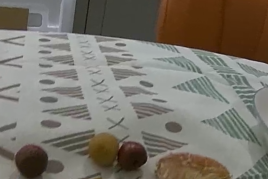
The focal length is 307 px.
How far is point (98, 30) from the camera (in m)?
1.729
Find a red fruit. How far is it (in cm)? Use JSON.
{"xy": [132, 155], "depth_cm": 24.8}
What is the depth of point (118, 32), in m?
1.741
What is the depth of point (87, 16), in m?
1.677
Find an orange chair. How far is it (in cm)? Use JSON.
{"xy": [224, 19], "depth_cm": 79.7}
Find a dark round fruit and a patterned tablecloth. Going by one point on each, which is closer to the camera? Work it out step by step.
Dark round fruit: at (30, 160), depth ≈ 22.7 cm
Patterned tablecloth: at (76, 76), depth ≈ 38.5 cm
Depths: 22.7 < 38.5
Closer: dark round fruit
